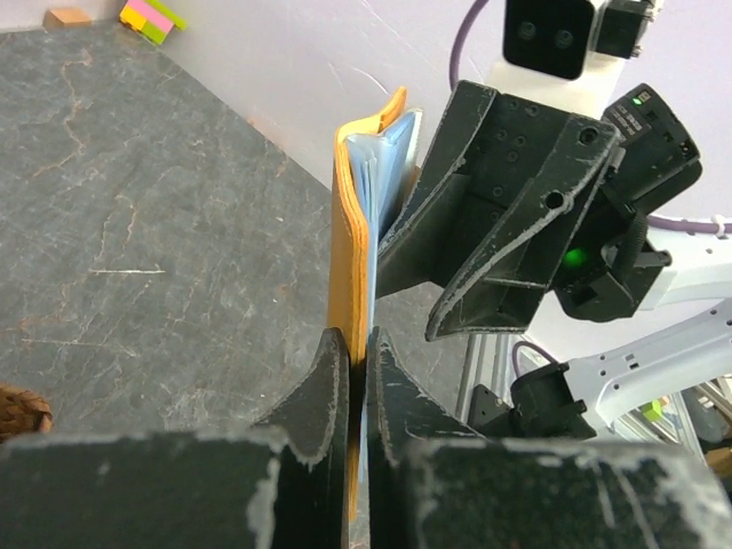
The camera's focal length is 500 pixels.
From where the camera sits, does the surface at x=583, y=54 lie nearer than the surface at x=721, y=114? Yep.
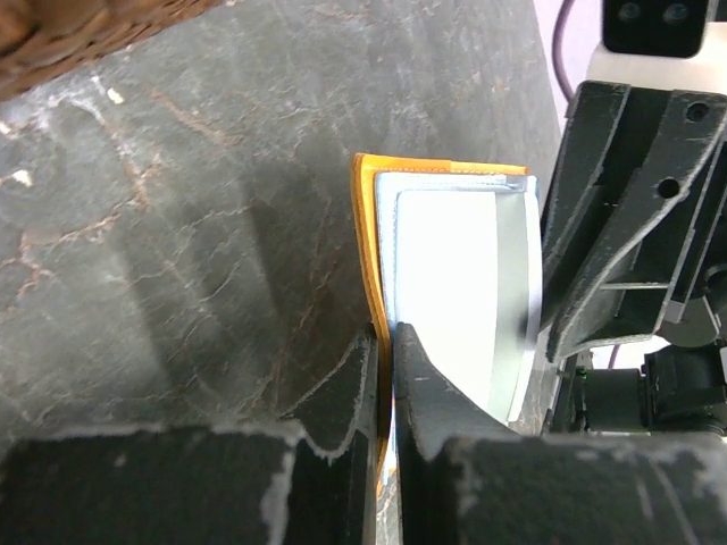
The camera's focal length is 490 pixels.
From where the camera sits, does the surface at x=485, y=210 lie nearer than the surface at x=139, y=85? Nope.
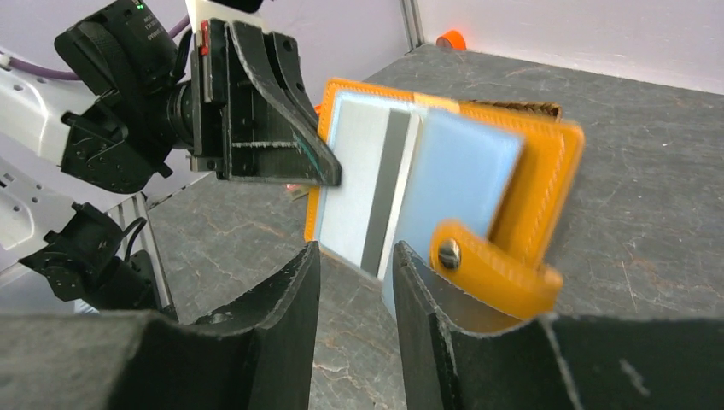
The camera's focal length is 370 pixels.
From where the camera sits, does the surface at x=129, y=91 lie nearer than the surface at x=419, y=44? Yep.
